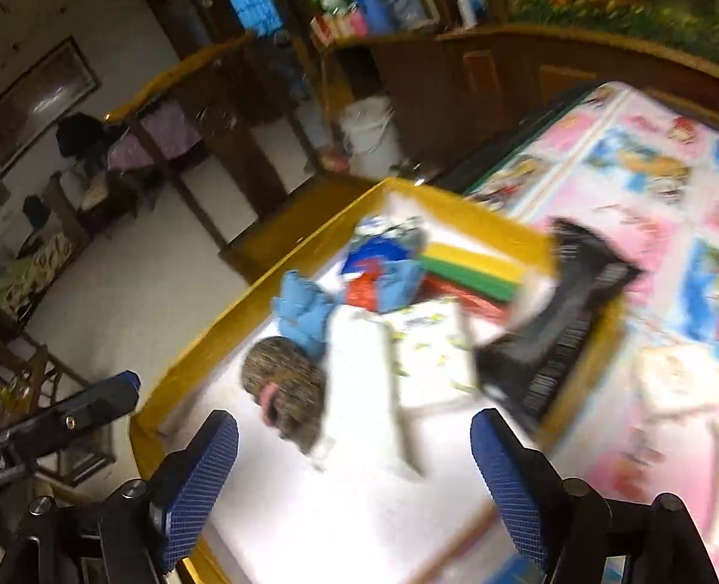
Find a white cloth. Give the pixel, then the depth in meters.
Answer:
[362, 374], 0.219 meters

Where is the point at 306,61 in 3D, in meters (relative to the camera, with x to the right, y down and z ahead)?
(-0.312, -1.403, 1.907)

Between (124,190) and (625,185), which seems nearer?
(625,185)

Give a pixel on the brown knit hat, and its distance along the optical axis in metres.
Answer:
[285,385], 0.226 metres

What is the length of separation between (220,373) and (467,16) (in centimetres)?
150.9

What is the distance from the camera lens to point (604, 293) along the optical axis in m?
0.19

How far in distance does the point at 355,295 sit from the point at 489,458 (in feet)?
0.55

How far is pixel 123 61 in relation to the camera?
3350 millimetres

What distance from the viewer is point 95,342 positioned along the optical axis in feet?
6.71

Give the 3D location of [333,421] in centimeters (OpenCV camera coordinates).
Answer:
(-1.7, 8.2, 22.5)

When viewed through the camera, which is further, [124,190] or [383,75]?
[124,190]

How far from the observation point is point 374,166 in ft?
6.16

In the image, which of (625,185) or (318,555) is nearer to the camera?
(318,555)

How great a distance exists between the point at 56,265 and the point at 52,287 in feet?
0.86

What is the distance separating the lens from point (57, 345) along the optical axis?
2289 millimetres

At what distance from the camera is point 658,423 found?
0.17 meters

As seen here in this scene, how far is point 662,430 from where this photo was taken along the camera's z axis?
162mm

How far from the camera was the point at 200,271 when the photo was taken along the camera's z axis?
6.594 feet

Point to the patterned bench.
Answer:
(705, 178)

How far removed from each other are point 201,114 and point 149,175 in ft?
10.13
